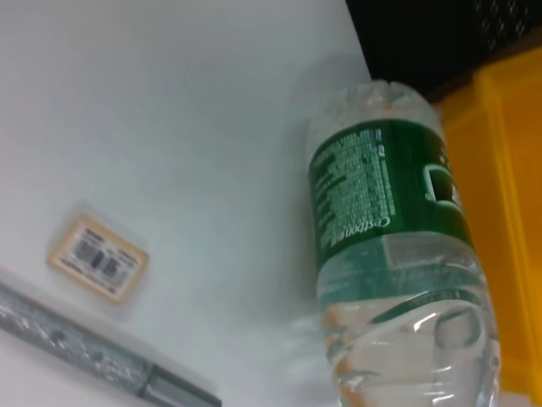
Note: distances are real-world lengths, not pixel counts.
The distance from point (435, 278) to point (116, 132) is 14.3 centimeters.
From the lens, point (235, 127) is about 26.1 centimeters away.
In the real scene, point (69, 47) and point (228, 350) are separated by 14.4 centimeters, point to point.
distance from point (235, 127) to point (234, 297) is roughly 7.8 centimeters
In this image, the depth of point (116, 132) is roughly 24.1 centimeters.
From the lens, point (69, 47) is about 23.9 centimeters away.
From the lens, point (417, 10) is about 25.1 centimeters away.
